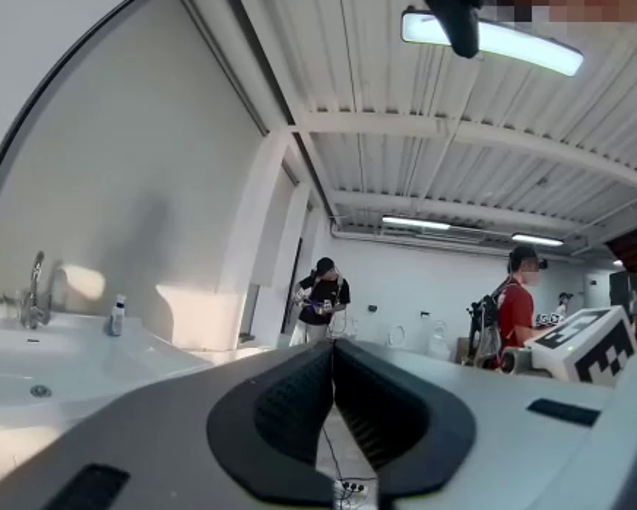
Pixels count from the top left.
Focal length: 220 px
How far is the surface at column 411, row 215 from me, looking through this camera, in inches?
It's 134.3 inches away.
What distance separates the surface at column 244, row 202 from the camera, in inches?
Approximately 69.0 inches.
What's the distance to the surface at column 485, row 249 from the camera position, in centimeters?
I'd say 364.7 centimeters.
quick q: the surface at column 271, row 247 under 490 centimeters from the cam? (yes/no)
yes
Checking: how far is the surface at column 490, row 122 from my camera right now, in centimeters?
Depth: 143.9 centimeters.
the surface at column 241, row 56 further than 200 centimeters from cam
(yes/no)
no
